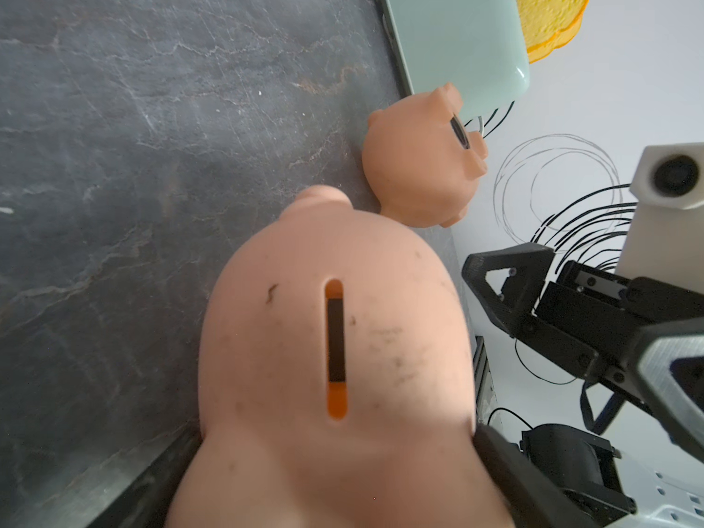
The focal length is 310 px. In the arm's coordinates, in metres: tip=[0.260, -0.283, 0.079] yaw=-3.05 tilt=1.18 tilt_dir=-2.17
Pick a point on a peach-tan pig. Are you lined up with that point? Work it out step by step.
Peach-tan pig: pixel (421, 159)
Going straight down, the gripper lands at: (337, 428)
Error right in the image ≈ 0.139 m
Error up in the image ≈ 0.168 m
Image right, in the arm's axes = (cos(yaw), sin(yaw)) = (cos(-3.05), sin(-3.05)) = (-0.996, -0.091)
Image up, in the arm's axes = (-sin(yaw), cos(yaw)) = (0.091, -0.996)
Move = error right · image right + error up · image up = 0.139 · (-0.996, -0.091) + 0.168 · (0.091, -0.996) = (-0.123, -0.180) m
Goal = tip + move = (0.260, -0.283) + (-0.123, -0.180) = (0.137, -0.463) m
Distance to move = √((-0.123)² + (-0.180)²) = 0.218 m
Lined up (within 0.02 m)? 0.218 ≥ 0.02, so no
